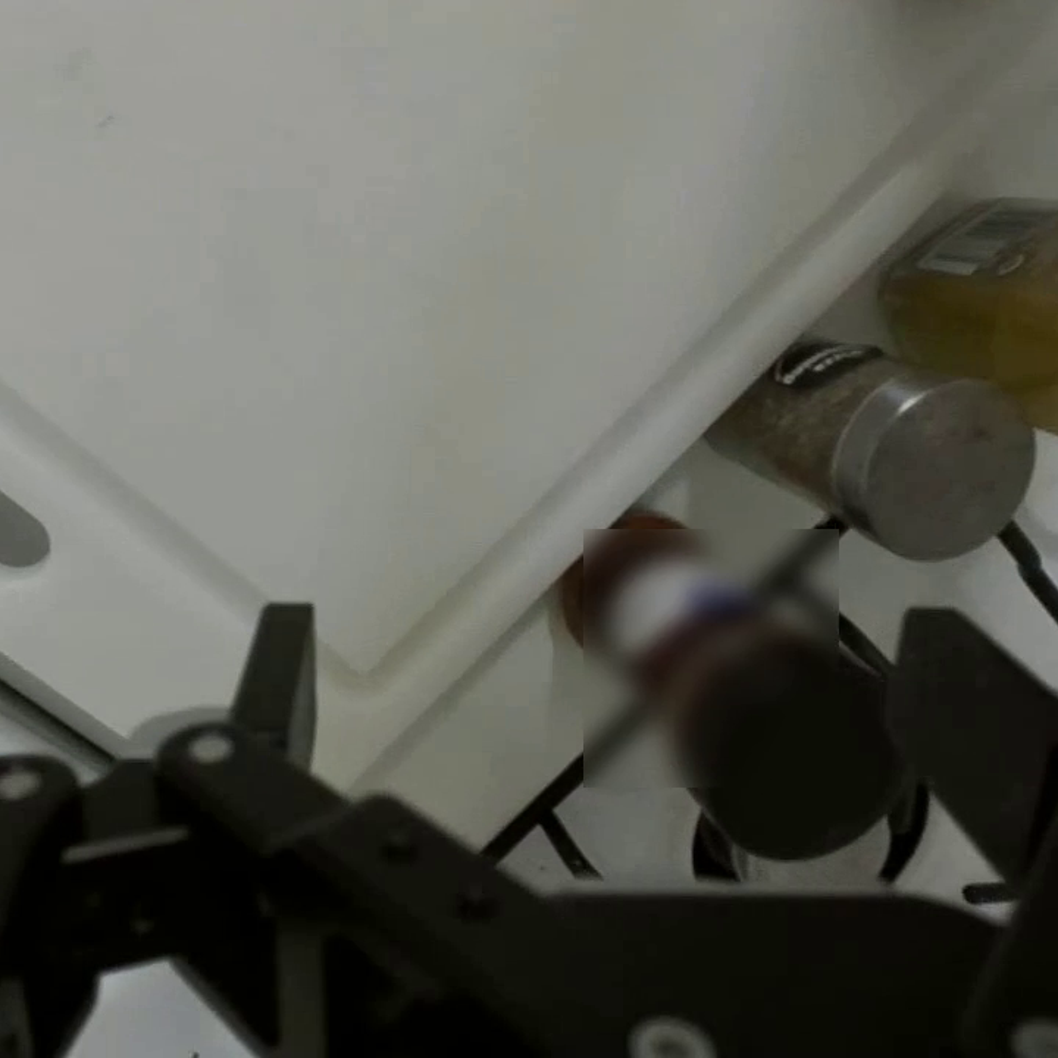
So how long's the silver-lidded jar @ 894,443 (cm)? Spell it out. seven centimetres
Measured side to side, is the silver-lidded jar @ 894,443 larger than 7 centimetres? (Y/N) N
